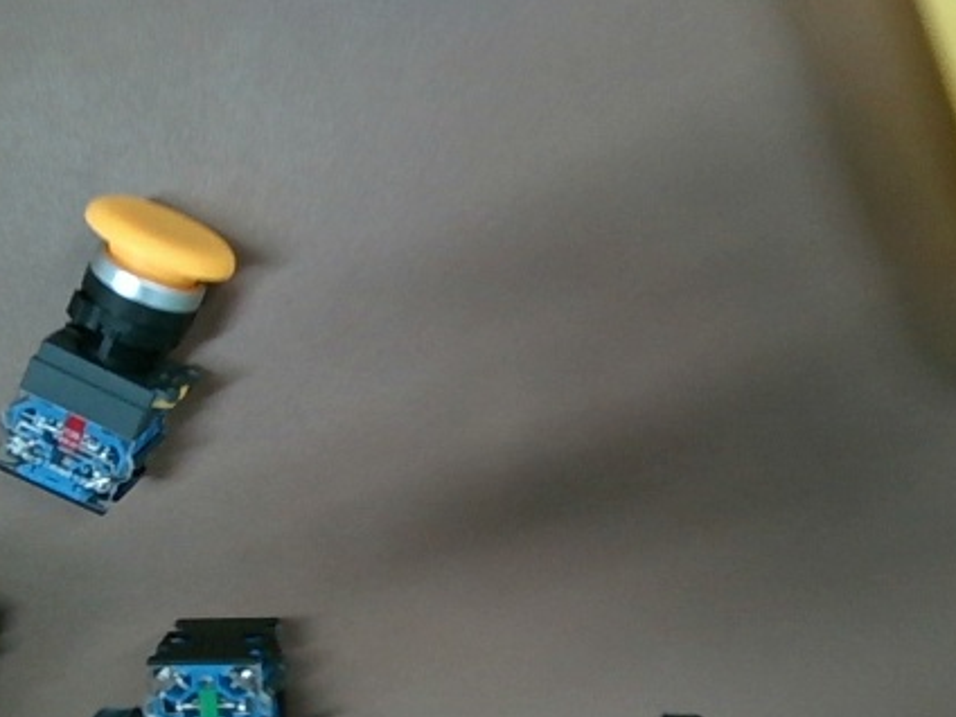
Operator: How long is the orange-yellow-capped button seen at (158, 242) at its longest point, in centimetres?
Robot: 3.7
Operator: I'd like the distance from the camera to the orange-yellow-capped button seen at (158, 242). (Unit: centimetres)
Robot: 21.3
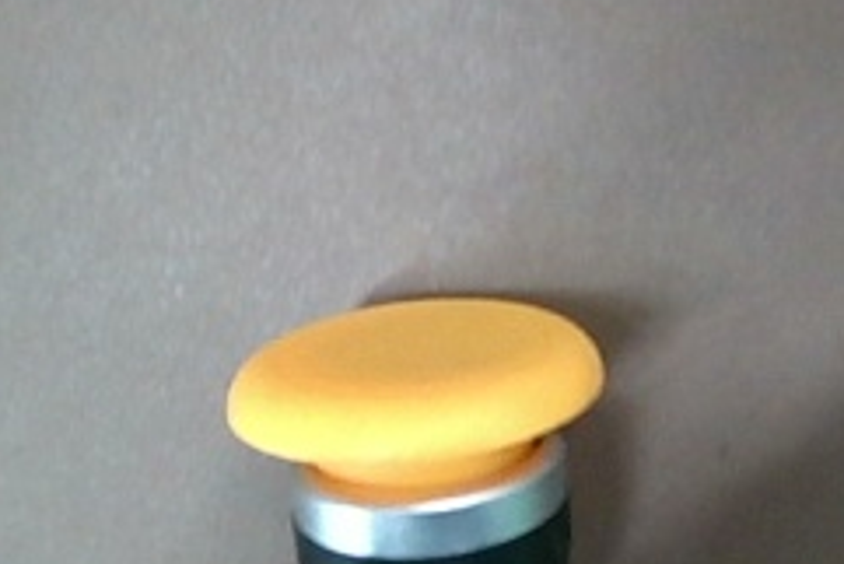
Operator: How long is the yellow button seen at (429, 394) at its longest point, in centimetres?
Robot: 3.7
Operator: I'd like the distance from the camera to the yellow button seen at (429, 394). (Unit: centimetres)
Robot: 13.3
